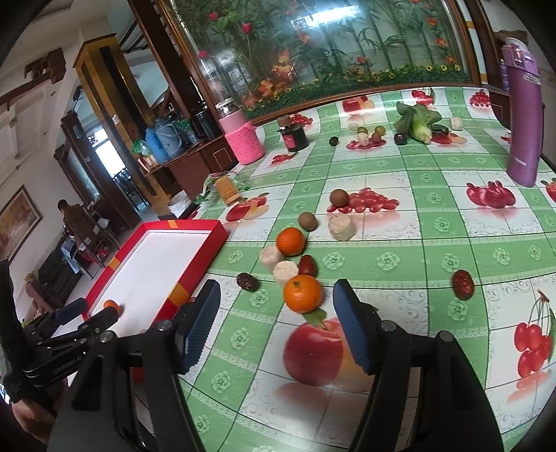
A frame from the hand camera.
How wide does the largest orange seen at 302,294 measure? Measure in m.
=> 0.033
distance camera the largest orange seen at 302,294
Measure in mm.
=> 171
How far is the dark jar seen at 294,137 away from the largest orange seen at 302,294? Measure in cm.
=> 41.0
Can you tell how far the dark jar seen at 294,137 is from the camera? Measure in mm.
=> 475
